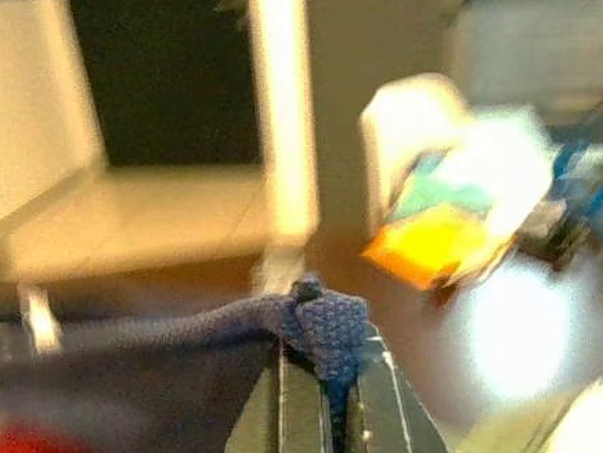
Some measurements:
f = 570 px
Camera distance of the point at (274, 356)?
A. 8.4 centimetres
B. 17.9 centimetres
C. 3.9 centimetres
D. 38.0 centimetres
A.
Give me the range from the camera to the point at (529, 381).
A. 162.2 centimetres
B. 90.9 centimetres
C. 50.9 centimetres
C.
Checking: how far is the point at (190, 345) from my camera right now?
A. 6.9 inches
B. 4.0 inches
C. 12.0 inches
B.
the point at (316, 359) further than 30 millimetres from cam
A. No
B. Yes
B.
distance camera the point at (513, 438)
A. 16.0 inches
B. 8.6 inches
A.
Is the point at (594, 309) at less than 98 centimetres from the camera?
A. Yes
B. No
A.
